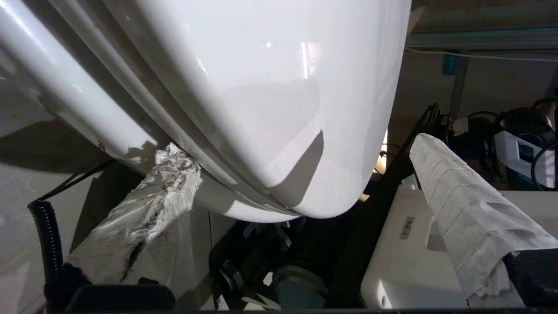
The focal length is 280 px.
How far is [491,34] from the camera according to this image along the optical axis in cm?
97.0

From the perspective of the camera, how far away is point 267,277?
621mm

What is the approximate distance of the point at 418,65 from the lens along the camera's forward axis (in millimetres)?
1189

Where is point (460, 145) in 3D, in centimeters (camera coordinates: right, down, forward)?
(34.8, -2.9, 54.9)

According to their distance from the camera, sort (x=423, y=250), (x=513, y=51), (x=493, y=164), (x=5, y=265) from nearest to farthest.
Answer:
1. (x=423, y=250)
2. (x=5, y=265)
3. (x=493, y=164)
4. (x=513, y=51)

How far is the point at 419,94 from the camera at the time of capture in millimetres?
1251

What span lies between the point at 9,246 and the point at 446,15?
1381 mm

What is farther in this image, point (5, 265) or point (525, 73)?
point (525, 73)

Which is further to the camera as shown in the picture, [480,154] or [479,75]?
[479,75]

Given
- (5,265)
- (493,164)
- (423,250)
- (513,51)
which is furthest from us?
(513,51)

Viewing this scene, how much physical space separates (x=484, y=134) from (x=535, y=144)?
0.07 meters

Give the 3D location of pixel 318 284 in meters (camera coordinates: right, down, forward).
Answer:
(0.051, 0.171, 0.391)

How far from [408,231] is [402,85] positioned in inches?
41.98

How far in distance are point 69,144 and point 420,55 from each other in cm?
122.7

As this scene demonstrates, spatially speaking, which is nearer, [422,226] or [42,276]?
[422,226]

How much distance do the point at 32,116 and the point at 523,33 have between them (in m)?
1.31

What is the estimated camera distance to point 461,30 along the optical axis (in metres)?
1.02

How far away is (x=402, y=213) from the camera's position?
15.31 inches

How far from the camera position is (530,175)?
1.659 feet

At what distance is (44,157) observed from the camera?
427mm

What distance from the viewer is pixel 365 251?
1.202ft

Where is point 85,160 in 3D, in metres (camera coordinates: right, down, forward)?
(-0.330, 0.000, 0.474)

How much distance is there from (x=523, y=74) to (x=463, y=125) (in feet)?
2.36
